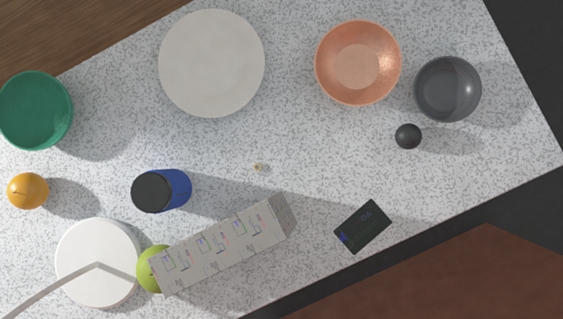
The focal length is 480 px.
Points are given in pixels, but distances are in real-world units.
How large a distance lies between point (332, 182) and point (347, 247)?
0.112 metres

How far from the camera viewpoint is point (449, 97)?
784 mm

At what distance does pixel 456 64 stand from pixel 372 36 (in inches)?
5.56

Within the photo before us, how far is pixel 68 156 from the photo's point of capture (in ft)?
2.837

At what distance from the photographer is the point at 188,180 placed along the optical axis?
82.4 cm

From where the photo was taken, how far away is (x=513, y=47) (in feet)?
5.077

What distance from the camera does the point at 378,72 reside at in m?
0.796

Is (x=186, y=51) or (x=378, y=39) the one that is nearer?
(x=378, y=39)

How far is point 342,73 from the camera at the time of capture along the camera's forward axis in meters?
0.803

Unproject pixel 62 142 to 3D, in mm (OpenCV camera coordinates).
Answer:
(-394, -31, 866)

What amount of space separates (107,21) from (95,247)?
0.736m

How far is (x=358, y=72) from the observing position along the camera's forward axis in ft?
2.626

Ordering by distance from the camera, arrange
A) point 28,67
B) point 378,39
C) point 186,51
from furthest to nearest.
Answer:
1. point 28,67
2. point 186,51
3. point 378,39

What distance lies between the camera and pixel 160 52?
0.829 meters

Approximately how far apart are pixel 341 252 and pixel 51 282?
0.525 m

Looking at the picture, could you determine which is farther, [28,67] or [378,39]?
[28,67]

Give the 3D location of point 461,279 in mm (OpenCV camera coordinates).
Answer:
(441, 295, 1181)

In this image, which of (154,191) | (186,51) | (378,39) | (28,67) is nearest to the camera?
(154,191)

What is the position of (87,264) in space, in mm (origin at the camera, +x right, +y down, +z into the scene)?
(-327, 178, 811)

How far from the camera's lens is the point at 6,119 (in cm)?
84.3

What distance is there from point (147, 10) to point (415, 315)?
1.077m

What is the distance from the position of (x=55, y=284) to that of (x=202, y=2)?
514mm
